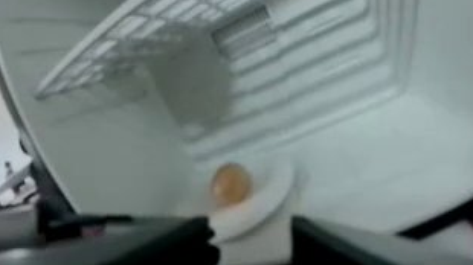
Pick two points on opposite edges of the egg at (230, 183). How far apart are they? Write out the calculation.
Physical size ~ 4.5 cm
Opposite edges: (211, 192), (249, 176)
Apparent size = sqrt((249 - 211)**2 + (192 - 176)**2) = 41 px
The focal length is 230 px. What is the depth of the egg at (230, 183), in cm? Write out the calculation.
Depth = focal length * physical size / apparent size = 230 * 4.5 / 41 = 25.2 cm
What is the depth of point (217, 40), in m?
0.323
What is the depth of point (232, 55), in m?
0.325
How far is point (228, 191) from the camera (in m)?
0.237
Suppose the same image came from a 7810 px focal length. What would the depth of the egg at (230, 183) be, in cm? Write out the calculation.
Depth = focal length * physical size / apparent size = 7810 * 4.5 / 41 = 857.2 cm
